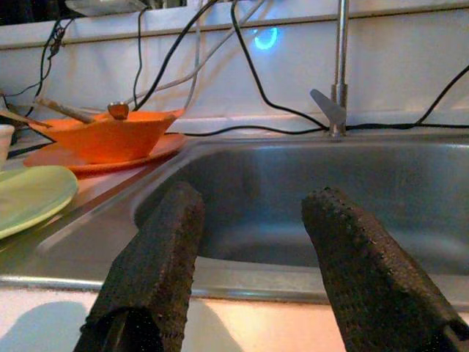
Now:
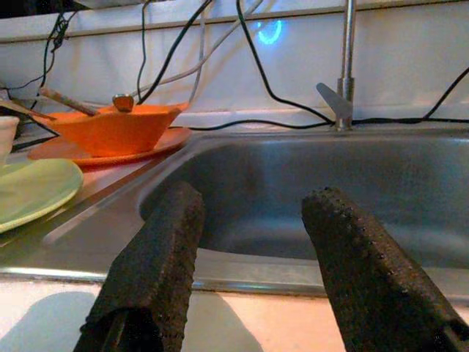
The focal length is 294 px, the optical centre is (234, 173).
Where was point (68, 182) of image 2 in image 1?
[63, 189]
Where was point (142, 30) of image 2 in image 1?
[138, 37]
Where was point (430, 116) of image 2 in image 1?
[423, 121]
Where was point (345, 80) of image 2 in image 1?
[339, 86]
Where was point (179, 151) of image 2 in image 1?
[175, 157]
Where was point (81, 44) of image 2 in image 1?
[78, 51]
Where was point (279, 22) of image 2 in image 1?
[274, 29]
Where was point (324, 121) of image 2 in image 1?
[318, 127]
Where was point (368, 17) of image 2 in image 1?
[360, 25]
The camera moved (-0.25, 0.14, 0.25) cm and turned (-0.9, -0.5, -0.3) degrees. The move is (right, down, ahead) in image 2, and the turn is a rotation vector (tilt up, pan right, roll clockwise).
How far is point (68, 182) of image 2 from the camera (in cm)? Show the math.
In image 1: (63, 189)
Lens distortion: small
Corrected for the turn = (63, 189) rotated by (0.9, 0.5, 0.3) degrees = (66, 183)
Parallax in x = 66 - 68 = -2 px, too small to triangulate
Estimated depth ≈ 25.5 cm
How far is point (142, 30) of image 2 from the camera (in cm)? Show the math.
In image 1: (138, 37)
Lens distortion: small
Corrected for the turn = (138, 37) rotated by (0.9, 0.5, 0.3) degrees = (141, 31)
Parallax in x = 141 - 142 = -1 px, too small to triangulate
Estimated depth ≈ 54.0 cm
